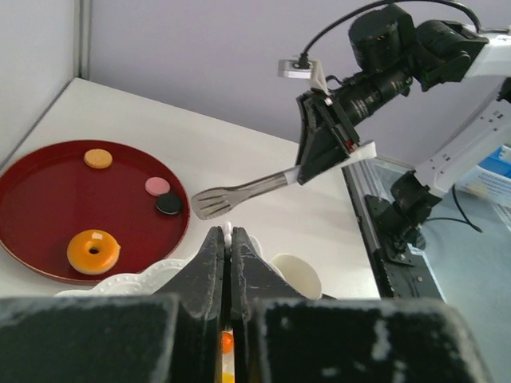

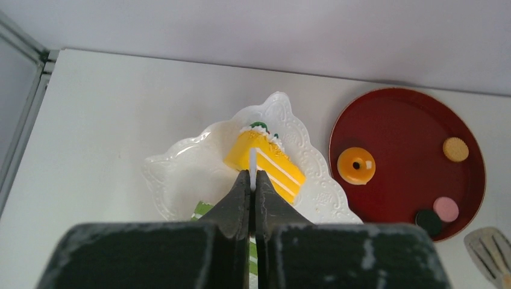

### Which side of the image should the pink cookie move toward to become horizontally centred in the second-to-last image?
Right

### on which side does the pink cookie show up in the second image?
Right

